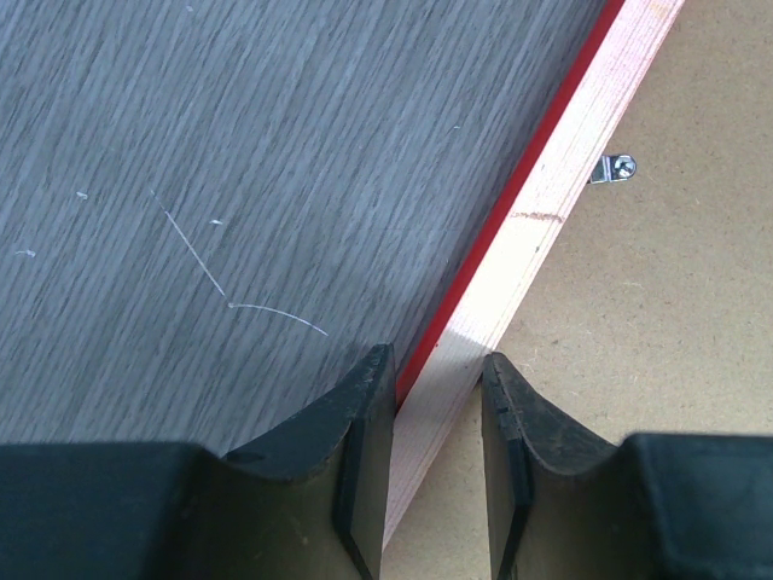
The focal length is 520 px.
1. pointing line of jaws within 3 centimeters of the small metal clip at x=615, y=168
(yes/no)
no
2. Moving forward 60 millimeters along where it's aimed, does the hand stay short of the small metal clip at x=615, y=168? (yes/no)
no
